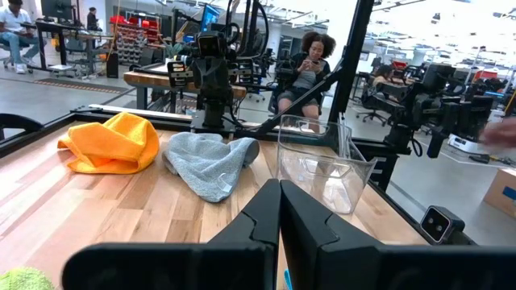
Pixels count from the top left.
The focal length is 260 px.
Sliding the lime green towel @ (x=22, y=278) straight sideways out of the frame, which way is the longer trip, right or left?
right
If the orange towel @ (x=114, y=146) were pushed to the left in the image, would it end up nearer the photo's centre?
no
